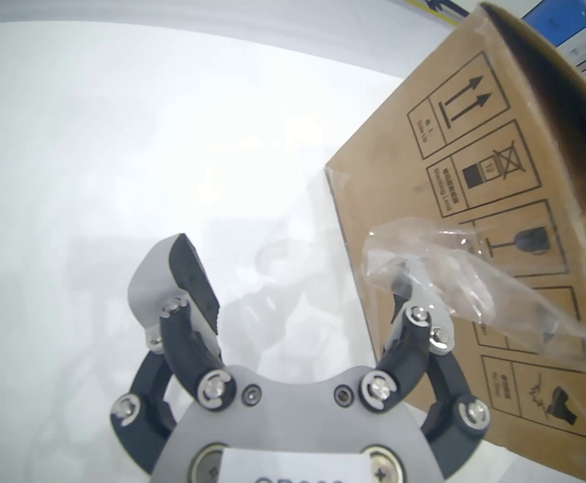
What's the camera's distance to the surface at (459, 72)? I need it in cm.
10.8
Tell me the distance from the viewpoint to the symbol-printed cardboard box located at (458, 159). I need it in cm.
11.8
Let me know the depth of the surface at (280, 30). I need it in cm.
106.0
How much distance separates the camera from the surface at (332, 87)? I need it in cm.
26.8
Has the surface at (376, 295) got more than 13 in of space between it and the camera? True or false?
false
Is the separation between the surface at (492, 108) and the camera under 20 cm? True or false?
true
